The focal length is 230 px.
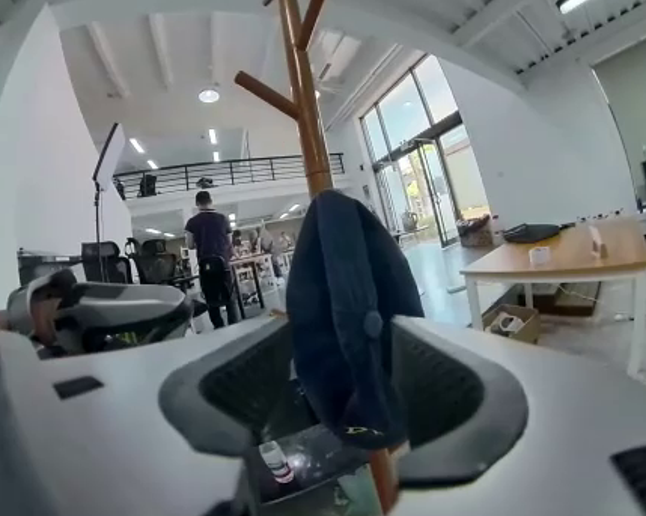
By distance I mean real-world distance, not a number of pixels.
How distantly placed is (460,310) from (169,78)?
7387 millimetres

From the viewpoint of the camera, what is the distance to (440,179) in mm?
4462

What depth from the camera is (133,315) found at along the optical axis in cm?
14.4

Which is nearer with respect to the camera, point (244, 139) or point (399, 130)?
point (399, 130)

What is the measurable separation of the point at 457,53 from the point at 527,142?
2072mm

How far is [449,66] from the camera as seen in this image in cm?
301.7

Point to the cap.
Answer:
[345,295]

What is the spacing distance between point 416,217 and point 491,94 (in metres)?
2.773

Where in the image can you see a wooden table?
(557, 256)

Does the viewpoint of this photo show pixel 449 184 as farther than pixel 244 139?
No

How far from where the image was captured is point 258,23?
3.059 meters

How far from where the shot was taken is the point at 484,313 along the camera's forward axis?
161.0 cm

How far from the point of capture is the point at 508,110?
2498 millimetres

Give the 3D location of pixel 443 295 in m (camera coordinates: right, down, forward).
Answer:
(1.291, 0.446, 2.327)

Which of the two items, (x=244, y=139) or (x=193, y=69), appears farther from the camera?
(x=244, y=139)

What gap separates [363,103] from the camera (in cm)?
567.1

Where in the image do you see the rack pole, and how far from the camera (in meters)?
[297,84], 0.252 meters

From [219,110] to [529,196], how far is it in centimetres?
747.2

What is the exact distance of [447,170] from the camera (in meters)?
4.321

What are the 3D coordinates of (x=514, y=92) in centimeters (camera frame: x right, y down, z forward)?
(296.5, -238.5, 221.7)
